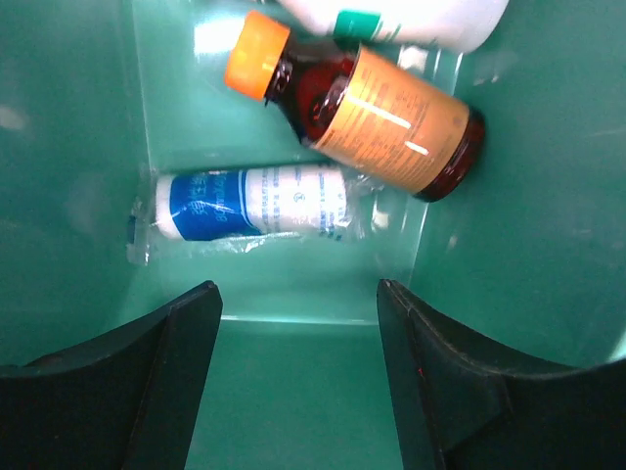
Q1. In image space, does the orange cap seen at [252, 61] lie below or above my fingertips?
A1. above

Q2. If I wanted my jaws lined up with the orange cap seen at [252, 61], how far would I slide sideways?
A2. left: 1.5 centimetres

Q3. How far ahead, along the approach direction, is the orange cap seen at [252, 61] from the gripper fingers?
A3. 5.3 centimetres

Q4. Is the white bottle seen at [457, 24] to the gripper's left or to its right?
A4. right

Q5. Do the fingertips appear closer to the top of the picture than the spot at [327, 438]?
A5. yes

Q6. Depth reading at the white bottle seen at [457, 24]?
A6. 13.0 centimetres

